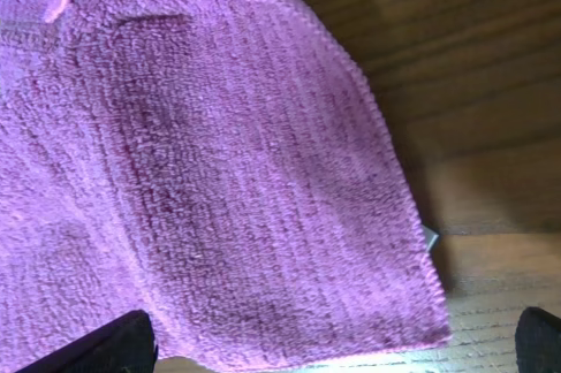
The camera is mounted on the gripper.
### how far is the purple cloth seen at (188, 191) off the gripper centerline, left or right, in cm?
Roughly 5.5 cm to the left for the purple cloth seen at (188, 191).

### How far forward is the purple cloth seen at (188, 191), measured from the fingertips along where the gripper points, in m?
0.060 m more.

